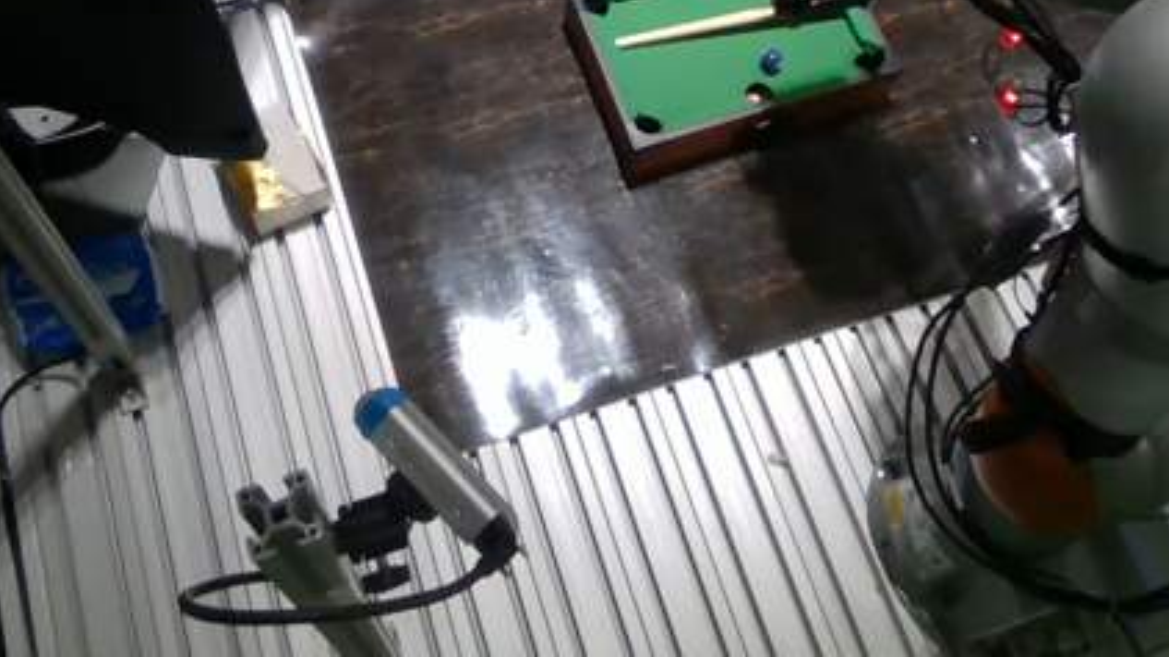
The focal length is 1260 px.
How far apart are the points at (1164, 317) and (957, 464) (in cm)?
24.5
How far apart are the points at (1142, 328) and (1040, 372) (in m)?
0.104
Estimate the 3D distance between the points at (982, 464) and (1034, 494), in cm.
4.6
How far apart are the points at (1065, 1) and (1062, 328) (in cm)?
23.7
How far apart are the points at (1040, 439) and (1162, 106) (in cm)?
32.9
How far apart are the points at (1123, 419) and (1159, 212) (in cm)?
21.7
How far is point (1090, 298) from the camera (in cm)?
88.1
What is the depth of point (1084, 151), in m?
0.770
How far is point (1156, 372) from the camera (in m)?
0.866
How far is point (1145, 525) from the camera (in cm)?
96.5
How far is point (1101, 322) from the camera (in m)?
0.877
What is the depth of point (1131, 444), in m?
0.905
